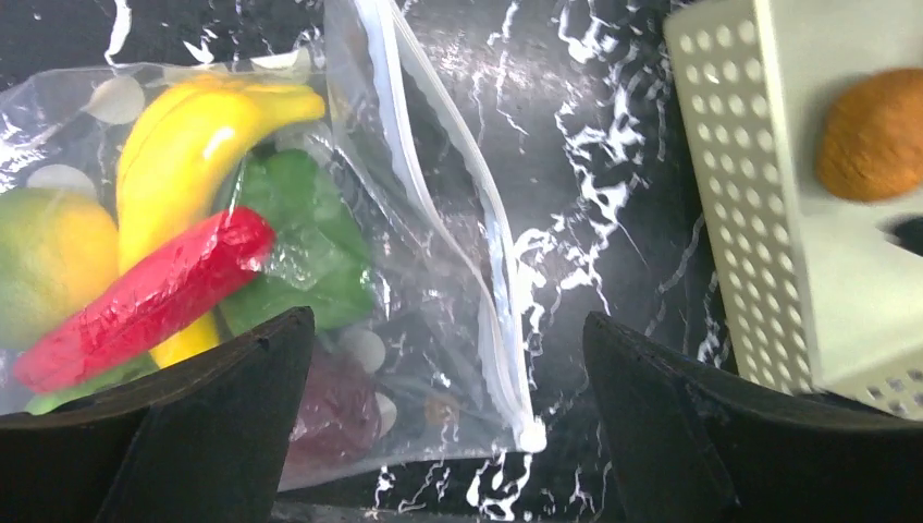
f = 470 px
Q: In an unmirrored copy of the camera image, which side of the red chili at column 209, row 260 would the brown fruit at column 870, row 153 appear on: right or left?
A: right
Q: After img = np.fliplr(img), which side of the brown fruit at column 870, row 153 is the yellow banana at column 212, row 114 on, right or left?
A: right
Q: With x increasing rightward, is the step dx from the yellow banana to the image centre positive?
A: yes
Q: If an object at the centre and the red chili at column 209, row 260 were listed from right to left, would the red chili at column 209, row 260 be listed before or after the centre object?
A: after
